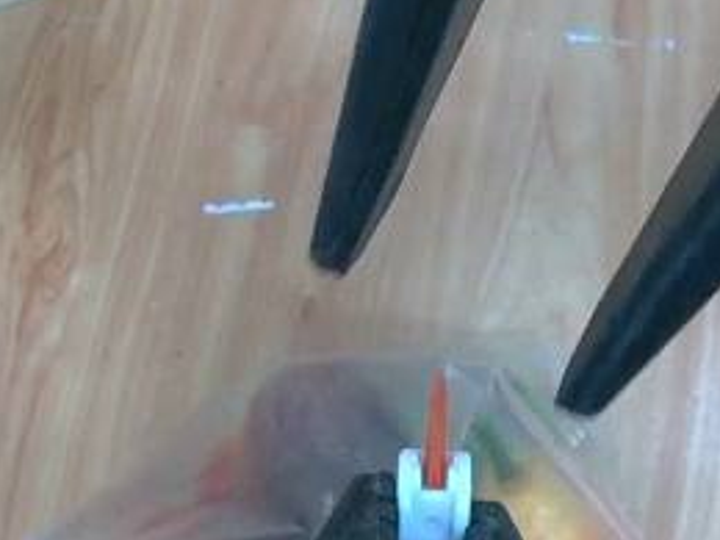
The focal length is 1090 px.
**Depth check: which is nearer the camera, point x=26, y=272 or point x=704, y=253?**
point x=704, y=253

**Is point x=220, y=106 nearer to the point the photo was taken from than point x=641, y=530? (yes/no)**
No

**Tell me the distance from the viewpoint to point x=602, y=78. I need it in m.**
0.404

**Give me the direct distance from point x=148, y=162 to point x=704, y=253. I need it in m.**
0.331

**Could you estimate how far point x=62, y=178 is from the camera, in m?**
0.424

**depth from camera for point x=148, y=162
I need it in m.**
0.421

